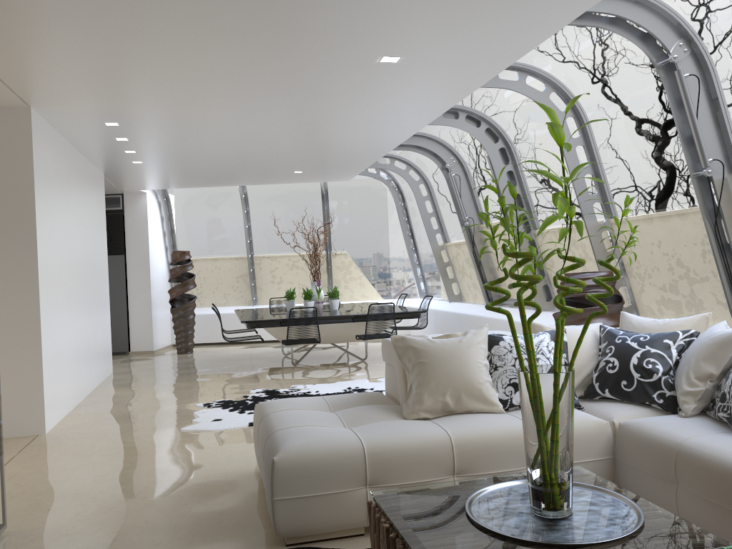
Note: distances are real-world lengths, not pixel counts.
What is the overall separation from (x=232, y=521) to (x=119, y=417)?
10.6 ft

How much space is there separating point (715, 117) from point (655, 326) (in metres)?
1.83

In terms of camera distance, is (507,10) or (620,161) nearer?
(507,10)

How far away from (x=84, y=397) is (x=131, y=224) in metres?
4.80

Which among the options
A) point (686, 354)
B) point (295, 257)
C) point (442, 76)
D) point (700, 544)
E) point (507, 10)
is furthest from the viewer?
point (295, 257)

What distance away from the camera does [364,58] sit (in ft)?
15.4

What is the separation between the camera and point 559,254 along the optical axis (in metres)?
2.17

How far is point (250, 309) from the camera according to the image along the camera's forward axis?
1058 centimetres

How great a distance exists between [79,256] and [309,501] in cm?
547

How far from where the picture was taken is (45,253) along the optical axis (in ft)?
19.3

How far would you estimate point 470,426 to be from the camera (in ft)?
11.0

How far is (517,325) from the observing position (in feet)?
25.9

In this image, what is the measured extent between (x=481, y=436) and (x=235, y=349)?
884 cm

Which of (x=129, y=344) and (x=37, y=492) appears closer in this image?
(x=37, y=492)

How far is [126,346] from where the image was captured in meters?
11.4

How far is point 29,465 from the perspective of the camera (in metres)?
4.66

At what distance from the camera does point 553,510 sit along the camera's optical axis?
2239 mm

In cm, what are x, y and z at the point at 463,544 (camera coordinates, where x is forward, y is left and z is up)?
(206, -32, -88)

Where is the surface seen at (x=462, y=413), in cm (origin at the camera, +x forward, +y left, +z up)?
(365, -56, -80)

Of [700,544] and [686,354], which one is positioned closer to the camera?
[700,544]

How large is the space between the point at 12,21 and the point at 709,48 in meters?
4.68

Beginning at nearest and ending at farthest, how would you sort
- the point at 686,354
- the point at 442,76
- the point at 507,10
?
the point at 686,354 → the point at 507,10 → the point at 442,76

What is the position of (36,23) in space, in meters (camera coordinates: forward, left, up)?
(3.83, 1.99, 1.51)
